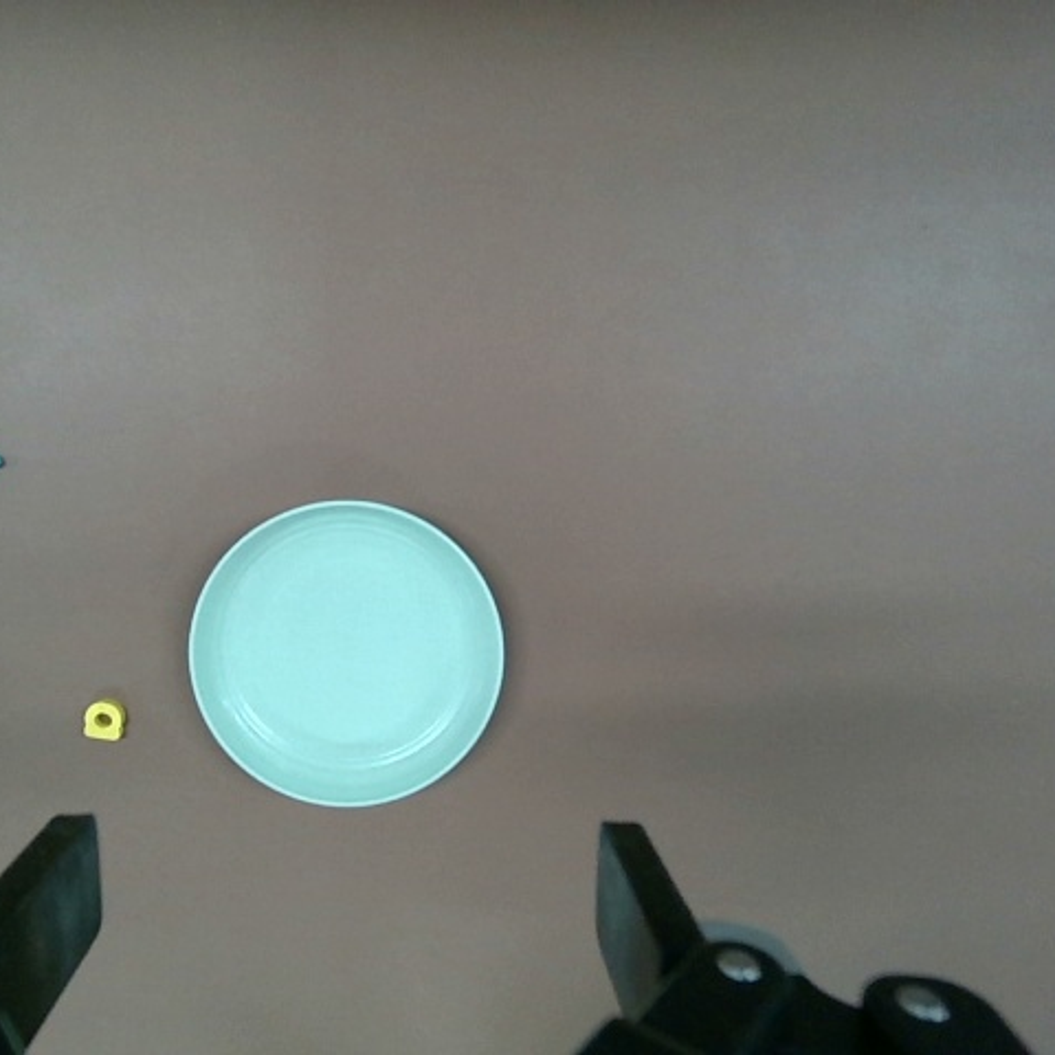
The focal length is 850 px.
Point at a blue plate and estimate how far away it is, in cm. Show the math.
Location: (346, 653)
Opposite edges: (190, 653), (502, 653)
Size in pixels = 502 - 190 = 312 px
True size ≈ 19.7 cm
Distance = focal length × true size / size in pixels = 850 × 19.7 / 312 = 53.7 cm
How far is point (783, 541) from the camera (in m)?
0.549
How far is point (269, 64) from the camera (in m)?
0.518
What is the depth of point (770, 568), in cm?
55.2
